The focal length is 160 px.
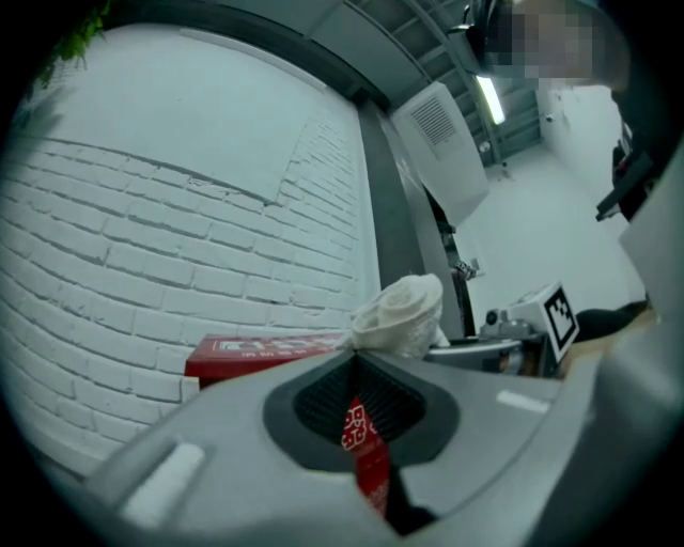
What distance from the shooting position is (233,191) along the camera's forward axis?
394mm

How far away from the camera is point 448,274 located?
2.362 feet

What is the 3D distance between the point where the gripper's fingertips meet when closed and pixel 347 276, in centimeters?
49.6

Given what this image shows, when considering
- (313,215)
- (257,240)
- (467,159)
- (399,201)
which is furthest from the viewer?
(467,159)

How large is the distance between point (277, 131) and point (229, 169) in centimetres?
36.5

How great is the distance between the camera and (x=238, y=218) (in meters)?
0.39

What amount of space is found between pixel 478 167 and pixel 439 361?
297.4cm

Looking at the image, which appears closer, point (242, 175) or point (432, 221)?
point (242, 175)

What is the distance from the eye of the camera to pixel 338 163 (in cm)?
79.8

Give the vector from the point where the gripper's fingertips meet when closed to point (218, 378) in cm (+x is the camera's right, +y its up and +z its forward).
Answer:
(-14.0, -5.7, 1.1)

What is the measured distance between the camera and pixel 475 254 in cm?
225.9

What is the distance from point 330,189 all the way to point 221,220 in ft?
1.59

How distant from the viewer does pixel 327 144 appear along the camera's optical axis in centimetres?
79.5

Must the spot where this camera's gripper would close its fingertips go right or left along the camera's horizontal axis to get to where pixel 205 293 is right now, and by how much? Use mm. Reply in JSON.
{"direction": "left", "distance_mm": 331}

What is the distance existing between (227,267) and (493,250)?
10.331ft

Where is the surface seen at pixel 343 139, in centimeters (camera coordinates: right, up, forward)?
(-2.8, 93.9, 95.4)

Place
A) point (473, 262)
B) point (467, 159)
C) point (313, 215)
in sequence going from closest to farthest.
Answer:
point (313, 215) → point (467, 159) → point (473, 262)

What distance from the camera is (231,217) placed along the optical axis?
1.240 feet

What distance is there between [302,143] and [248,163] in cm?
35.9

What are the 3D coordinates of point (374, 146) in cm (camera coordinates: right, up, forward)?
(18.5, 85.3, 93.2)

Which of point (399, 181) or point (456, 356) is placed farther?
point (399, 181)

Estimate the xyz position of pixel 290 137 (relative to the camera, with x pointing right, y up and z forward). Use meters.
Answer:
(-0.272, 0.640, 0.611)

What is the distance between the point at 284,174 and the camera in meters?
0.54

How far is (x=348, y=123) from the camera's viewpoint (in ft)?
3.74

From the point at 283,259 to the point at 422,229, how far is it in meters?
0.56

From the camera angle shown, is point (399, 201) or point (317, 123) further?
point (317, 123)

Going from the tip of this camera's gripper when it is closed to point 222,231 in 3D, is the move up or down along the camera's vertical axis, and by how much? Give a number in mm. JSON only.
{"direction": "up", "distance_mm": 159}
